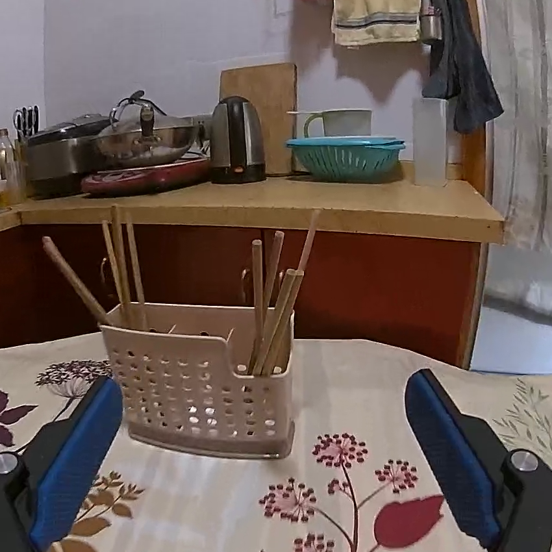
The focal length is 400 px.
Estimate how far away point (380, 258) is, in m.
0.64
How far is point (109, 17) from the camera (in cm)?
128.2
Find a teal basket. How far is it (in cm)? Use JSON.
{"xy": [332, 159], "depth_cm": 91.3}
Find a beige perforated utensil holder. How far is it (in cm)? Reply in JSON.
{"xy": [184, 393], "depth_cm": 36.7}
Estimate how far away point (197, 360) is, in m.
0.35
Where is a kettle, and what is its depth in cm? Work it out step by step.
Position in the image: (238, 156)
Opposite edges: (210, 139), (262, 139)
Apparent span = 262 − 210 = 52 px
True span ≈ 13.6 cm
Depth = focal length × true span / apparent span = 400 × 13.6 / 52 = 104.6 cm
